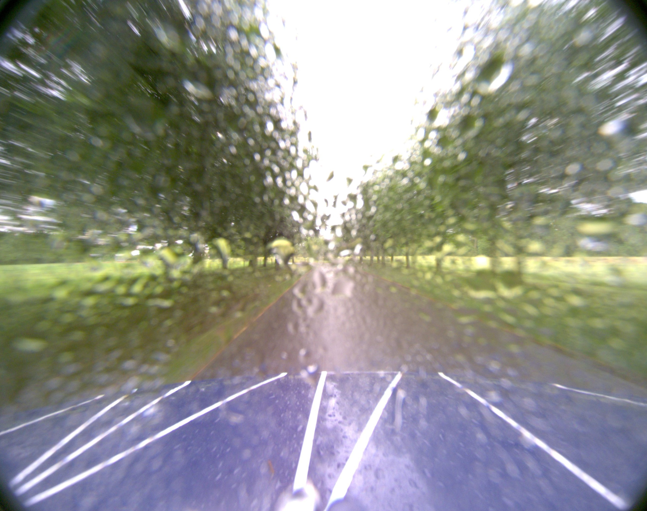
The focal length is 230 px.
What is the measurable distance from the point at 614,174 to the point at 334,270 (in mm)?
20248

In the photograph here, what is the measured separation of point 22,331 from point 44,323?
0.85 metres

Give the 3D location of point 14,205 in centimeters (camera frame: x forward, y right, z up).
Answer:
(950, -1296, 218)

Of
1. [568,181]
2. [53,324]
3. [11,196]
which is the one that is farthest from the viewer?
[568,181]

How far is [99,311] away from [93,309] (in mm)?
605

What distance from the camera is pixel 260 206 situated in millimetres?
20257

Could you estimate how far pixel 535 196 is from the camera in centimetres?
1345

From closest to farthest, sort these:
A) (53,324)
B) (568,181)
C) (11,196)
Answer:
(53,324), (11,196), (568,181)

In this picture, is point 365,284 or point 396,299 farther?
point 365,284

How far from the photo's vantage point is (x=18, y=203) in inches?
335

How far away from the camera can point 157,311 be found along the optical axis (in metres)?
7.73

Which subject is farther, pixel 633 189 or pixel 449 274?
pixel 449 274

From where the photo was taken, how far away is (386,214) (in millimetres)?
21279

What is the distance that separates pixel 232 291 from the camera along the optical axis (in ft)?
39.9

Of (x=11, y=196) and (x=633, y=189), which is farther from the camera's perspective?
(x=633, y=189)

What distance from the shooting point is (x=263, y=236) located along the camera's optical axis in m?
38.2

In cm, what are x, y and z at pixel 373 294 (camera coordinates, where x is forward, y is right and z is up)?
(987, 212, -158)

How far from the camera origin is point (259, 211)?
705 inches

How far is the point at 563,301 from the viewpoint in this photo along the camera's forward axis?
9.14 metres

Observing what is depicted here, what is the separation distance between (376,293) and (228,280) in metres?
12.9

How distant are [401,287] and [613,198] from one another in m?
9.78

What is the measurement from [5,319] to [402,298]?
43.7ft

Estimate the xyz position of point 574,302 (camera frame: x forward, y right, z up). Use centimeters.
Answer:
(892, 982, -173)
